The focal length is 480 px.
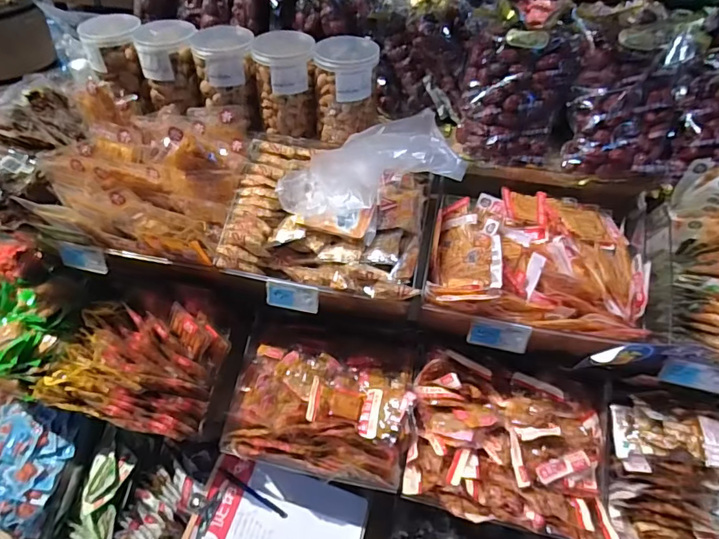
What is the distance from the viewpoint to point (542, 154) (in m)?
0.757

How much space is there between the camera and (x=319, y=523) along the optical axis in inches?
34.11

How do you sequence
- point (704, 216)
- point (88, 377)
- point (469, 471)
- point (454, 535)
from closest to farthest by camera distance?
point (704, 216) < point (469, 471) < point (88, 377) < point (454, 535)

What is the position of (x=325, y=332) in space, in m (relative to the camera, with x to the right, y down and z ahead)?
(-0.063, 0.115, 0.877)

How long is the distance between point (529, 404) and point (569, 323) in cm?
16.9

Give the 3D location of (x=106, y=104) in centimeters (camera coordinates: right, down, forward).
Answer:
(-40.3, -26.3, 74.8)

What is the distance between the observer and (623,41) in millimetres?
704

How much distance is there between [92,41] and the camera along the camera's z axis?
30.47 inches

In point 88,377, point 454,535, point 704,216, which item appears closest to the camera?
point 704,216

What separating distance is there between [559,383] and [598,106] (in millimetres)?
452

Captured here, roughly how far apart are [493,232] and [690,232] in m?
0.255

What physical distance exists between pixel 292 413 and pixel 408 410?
18.6 centimetres

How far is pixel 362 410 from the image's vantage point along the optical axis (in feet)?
2.558

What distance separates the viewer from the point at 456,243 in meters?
0.741

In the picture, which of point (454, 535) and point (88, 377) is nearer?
point (88, 377)

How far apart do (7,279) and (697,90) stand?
1237mm

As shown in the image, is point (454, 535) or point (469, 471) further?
point (454, 535)

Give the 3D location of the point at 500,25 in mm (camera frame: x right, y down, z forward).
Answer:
(210, -365, 730)

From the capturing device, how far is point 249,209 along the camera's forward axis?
2.420ft

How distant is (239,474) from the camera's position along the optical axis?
34.44 inches

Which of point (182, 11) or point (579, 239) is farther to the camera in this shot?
point (182, 11)

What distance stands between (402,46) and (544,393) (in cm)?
61.0

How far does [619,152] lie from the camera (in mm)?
706
